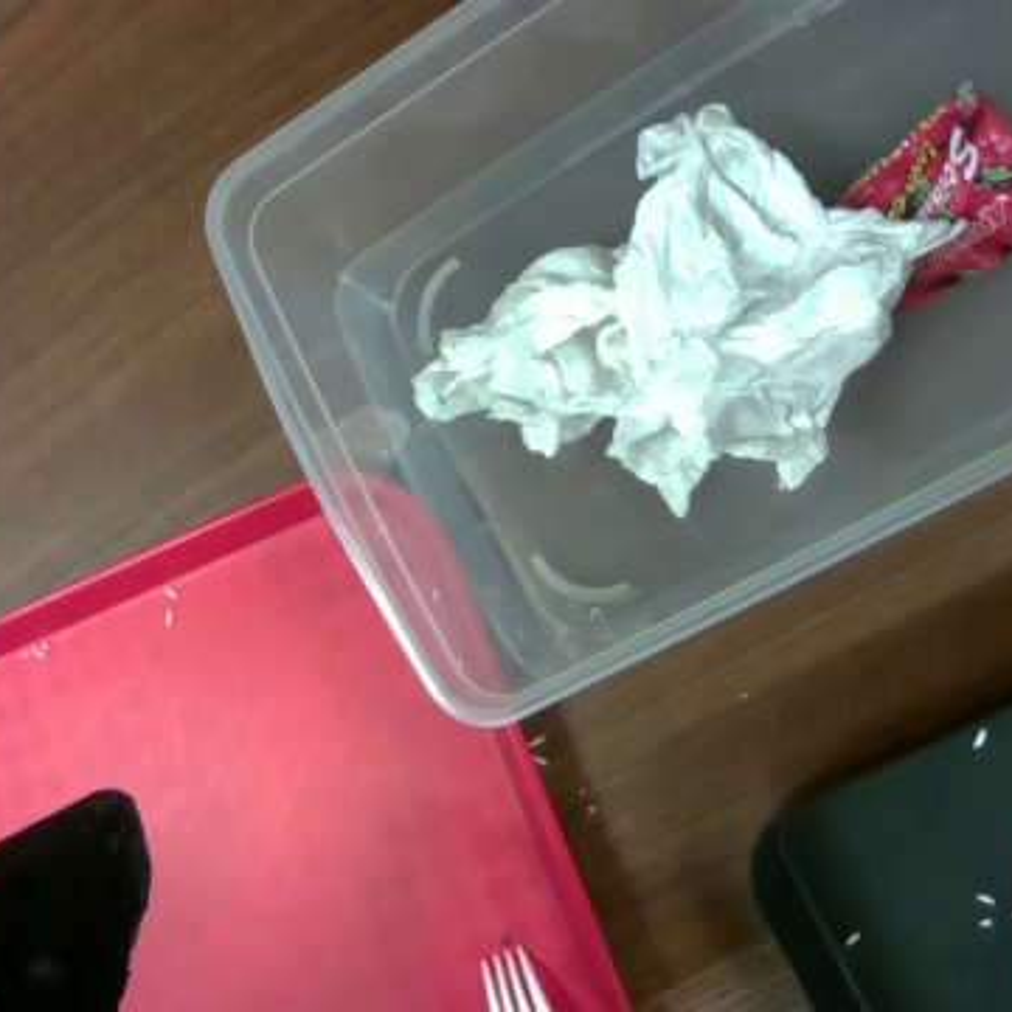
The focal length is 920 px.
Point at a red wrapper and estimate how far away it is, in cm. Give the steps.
Position in the image: (962, 172)
Edges: (899, 145), (997, 261)
Span in pixels = sqrt((997 - 899)^2 + (261 - 145)^2) = 152 px
Real span ≈ 5.2 cm
Distance = focal length * real span / span in pixels = 920 * 5.2 / 152 = 31.5 cm
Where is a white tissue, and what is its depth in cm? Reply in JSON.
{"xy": [692, 333], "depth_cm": 30.5}
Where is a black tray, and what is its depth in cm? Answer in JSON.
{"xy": [881, 858], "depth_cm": 32.5}
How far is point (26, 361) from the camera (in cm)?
40.3
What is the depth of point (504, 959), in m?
0.351
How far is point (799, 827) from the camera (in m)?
0.330
